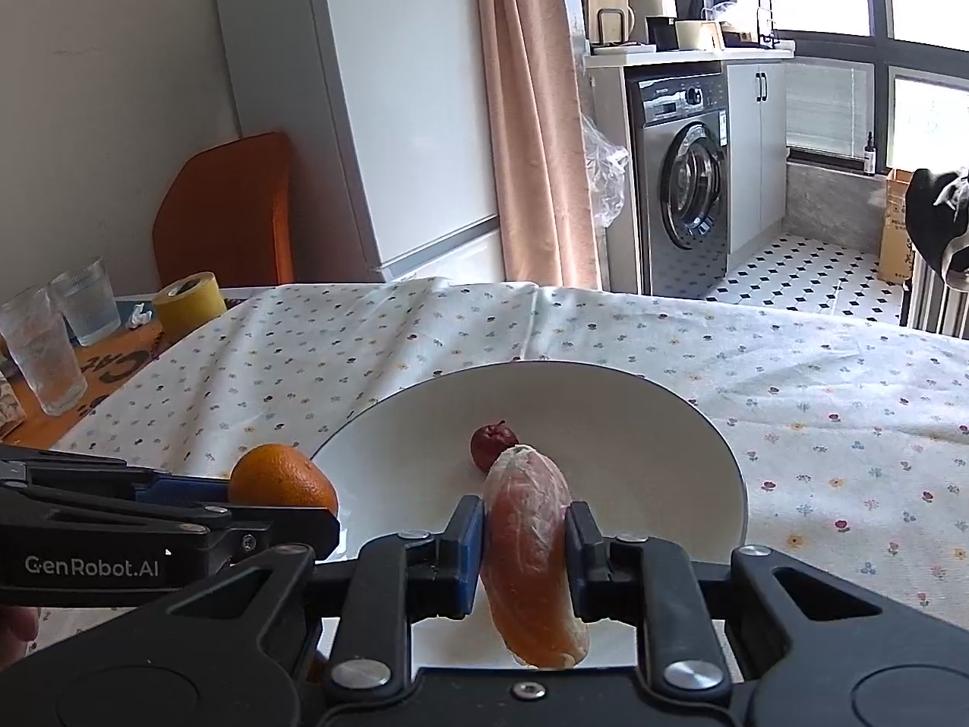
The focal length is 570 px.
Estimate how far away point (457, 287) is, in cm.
51.6
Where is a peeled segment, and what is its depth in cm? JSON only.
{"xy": [526, 495], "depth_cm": 13.7}
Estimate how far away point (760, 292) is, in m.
2.08
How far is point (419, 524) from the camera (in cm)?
27.7
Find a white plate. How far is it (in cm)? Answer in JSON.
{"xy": [632, 447], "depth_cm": 28.8}
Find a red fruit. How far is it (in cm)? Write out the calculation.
Position in the image: (493, 434)
Endpoints: (473, 460), (507, 426)
Apparent span = sqrt((507 - 473)^2 + (460 - 426)^2) = 48 px
Actual span ≈ 2.6 cm
Depth = focal length * actual span / apparent span = 570 * 2.6 / 48 = 30.9 cm
